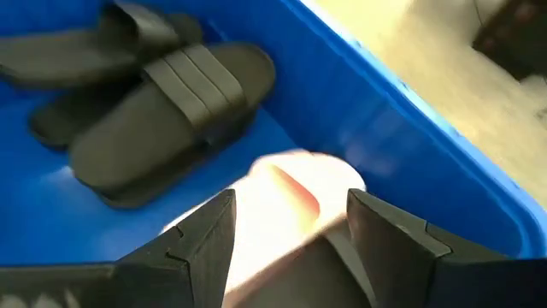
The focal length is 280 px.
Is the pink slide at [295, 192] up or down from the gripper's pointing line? down
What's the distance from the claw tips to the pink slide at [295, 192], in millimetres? 192
